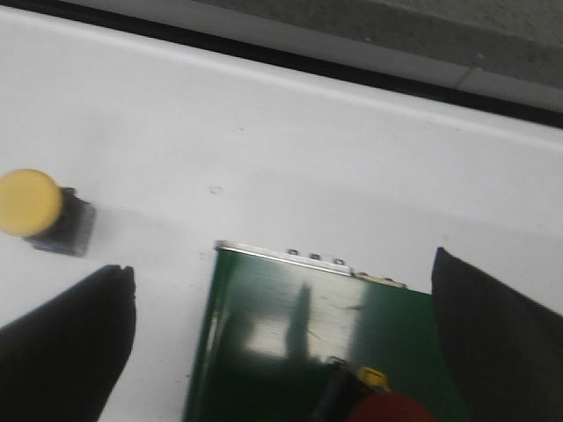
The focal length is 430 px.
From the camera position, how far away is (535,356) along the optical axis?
0.069 metres

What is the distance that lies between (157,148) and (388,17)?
19.0 centimetres

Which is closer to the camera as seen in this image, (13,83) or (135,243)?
(135,243)

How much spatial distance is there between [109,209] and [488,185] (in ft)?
0.973

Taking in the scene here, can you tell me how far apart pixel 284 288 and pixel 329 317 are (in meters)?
0.030

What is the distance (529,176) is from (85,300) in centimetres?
37.2

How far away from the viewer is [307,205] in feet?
1.088

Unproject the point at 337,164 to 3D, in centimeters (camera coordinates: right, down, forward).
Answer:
(4.4, -2.1, 34.5)

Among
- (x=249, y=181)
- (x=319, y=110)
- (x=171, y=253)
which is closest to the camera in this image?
(x=171, y=253)

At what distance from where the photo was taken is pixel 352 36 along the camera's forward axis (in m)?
0.313

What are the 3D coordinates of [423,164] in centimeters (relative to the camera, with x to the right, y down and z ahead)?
(11.5, -2.2, 35.3)

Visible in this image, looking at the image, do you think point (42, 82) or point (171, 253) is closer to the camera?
point (171, 253)

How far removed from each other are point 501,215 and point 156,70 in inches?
11.86

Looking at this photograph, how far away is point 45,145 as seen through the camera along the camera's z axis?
32.3cm

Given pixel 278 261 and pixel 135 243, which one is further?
pixel 135 243

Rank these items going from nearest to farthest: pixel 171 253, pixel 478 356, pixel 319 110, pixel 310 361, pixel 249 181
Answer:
pixel 478 356, pixel 310 361, pixel 171 253, pixel 249 181, pixel 319 110

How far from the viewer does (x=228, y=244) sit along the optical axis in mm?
247

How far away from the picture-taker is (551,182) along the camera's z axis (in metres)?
0.361

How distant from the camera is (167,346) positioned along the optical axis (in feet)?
0.952

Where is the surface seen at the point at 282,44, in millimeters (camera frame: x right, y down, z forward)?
(0, -118, 349)

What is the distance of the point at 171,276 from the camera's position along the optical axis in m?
0.304

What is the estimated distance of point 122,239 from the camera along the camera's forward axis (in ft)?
1.014

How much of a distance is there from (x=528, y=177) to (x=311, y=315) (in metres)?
0.236
